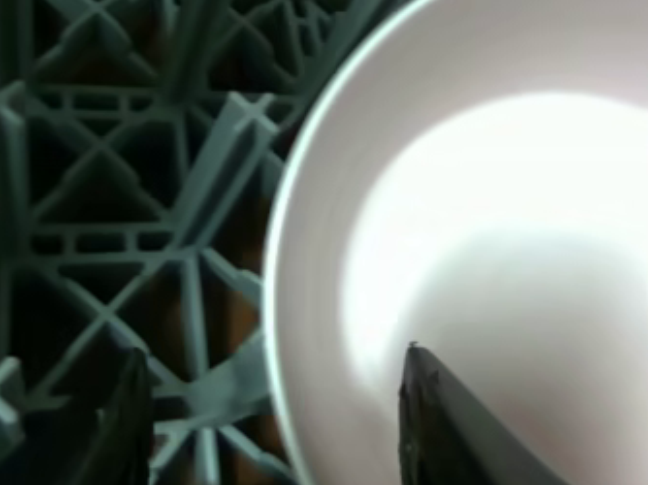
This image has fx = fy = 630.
Is the white bowl at (586, 204) further left than the gripper is?
[1] No
[2] Yes
[1] No
How far forward along the tool axis does the white bowl at (586, 204) sit relative to the gripper's fingertips?
[1] 14.7 centimetres
[2] 4.6 centimetres
[3] 8.2 centimetres
[4] 2.6 centimetres
[2] 4.6 centimetres
